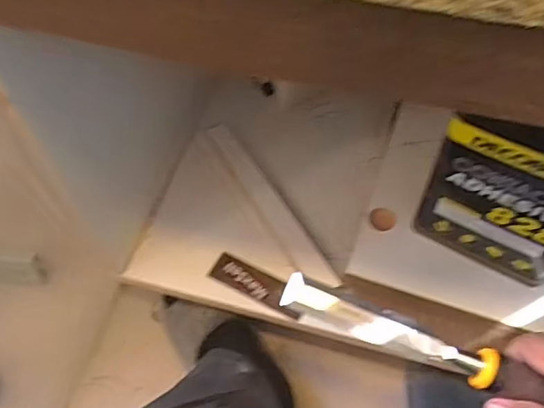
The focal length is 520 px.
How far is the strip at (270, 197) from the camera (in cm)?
73.0
